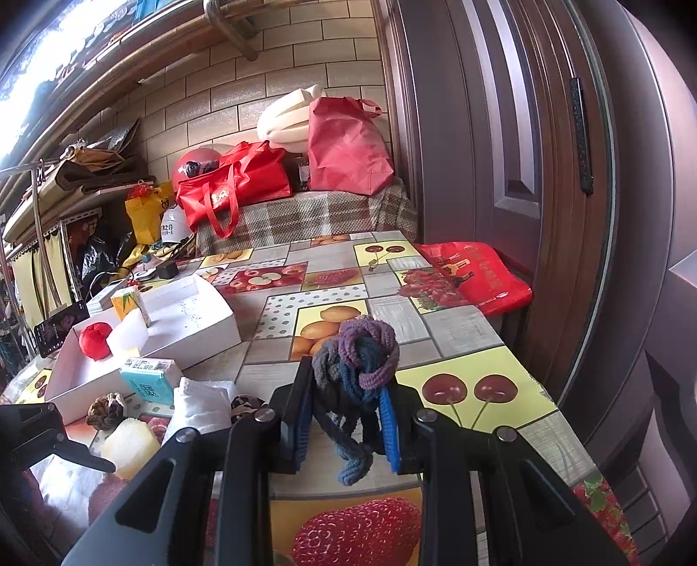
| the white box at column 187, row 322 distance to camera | 38cm |
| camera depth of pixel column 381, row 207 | 74cm |
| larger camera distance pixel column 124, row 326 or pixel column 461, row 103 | Pixel column 461, row 103 |
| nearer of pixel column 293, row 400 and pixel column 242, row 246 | Pixel column 293, row 400 |
